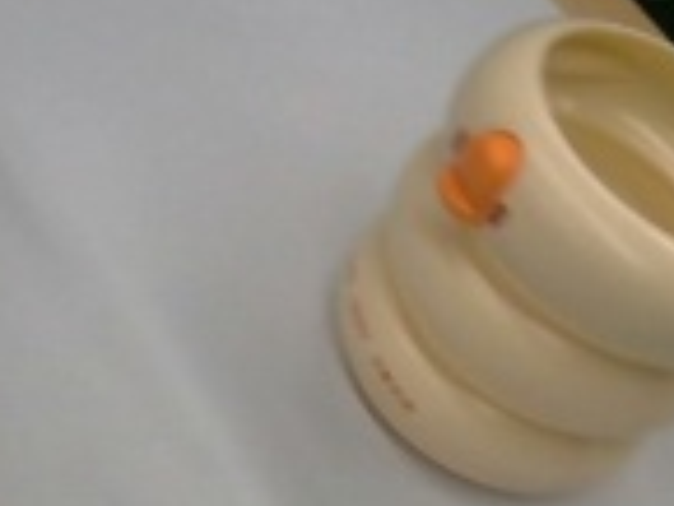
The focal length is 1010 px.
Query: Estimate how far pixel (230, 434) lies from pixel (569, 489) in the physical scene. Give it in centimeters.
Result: 10.1
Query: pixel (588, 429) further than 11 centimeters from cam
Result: yes
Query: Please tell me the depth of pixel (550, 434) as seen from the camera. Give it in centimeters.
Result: 26.5
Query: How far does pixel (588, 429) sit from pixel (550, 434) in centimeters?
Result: 1.0
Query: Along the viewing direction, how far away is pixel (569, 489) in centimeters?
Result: 29.1
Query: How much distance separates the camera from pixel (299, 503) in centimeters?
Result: 26.0
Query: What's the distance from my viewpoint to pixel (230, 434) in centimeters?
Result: 26.5
